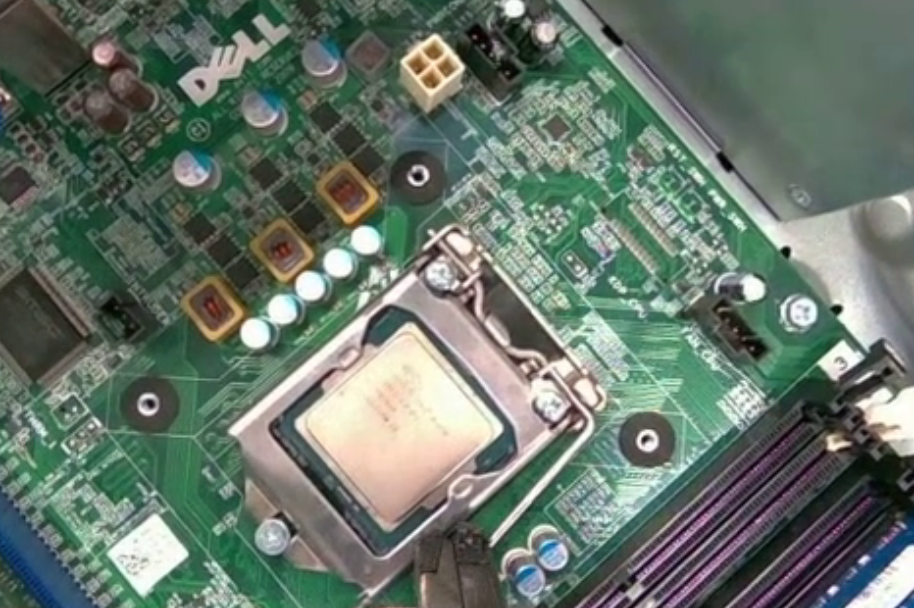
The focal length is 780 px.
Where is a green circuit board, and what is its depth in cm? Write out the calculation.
Pixel: (609, 226)
Endpoints: (35, 524), (581, 31)
Span in pixels = sqrt((581 - 35)**2 + (524 - 31)**2) = 736 px
Real span ~ 15.9 cm
Depth = focal length * real span / span in pixels = 780 * 15.9 / 736 = 16.9 cm
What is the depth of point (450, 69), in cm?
16.5
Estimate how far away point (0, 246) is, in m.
0.166
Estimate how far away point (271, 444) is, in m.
0.161
